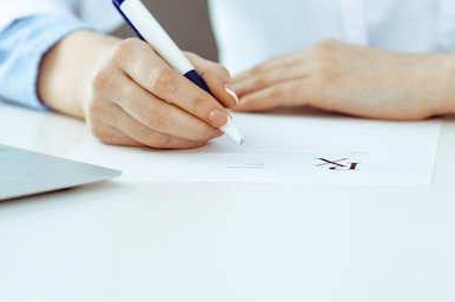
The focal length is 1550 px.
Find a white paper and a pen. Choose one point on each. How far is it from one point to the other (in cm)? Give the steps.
White paper: pixel (287, 152), depth ≈ 111.8 cm
Pen: pixel (160, 42), depth ≈ 113.2 cm
Gap across the image ≈ 12.2 cm
Depth gap = 113.2 − 111.8 = 1.4 cm
Total distance = √(gap across the image² + depth gap²) = √(12.2² + 1.4²) = 12.3 cm
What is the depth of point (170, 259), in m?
0.859
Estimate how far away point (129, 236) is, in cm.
89.6
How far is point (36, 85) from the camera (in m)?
1.333
